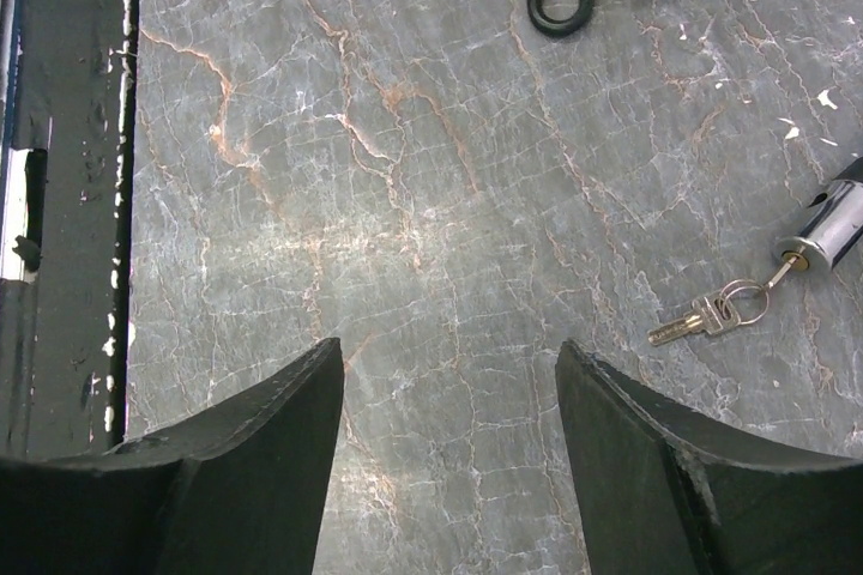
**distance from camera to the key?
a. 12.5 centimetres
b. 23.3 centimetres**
b

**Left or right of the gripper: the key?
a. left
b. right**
b

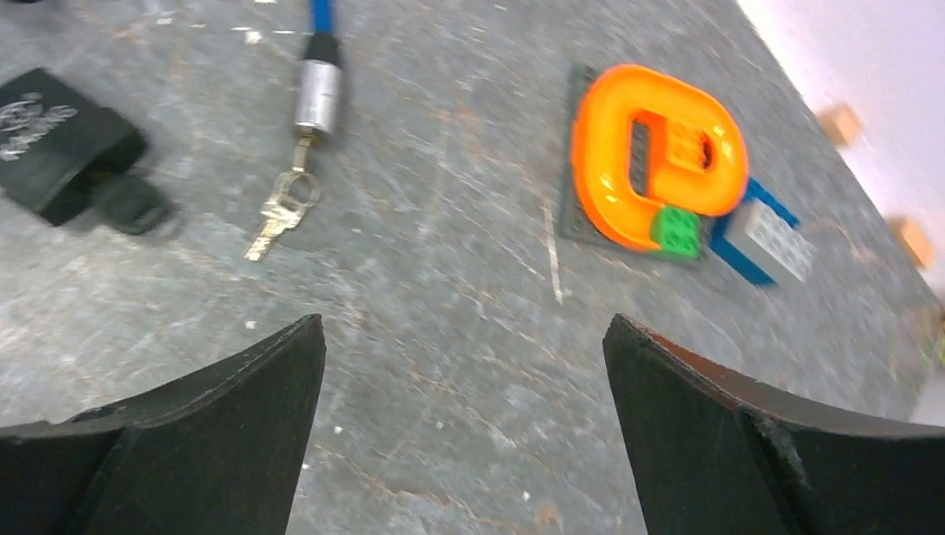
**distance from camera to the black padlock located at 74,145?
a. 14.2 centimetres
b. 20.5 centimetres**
b

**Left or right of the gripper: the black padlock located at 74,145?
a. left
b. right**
a

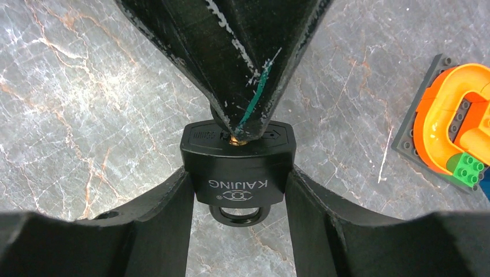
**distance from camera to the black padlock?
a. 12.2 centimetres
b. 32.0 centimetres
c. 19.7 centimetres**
a

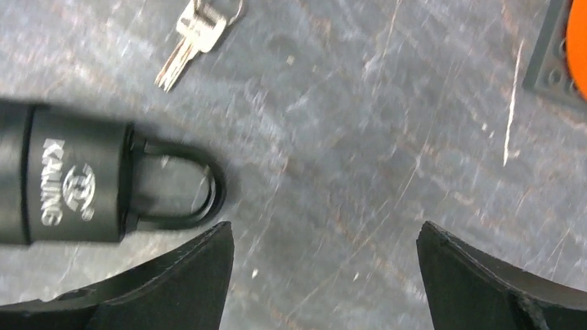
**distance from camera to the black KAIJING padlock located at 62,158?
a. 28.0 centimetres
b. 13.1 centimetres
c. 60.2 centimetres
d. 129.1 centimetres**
b

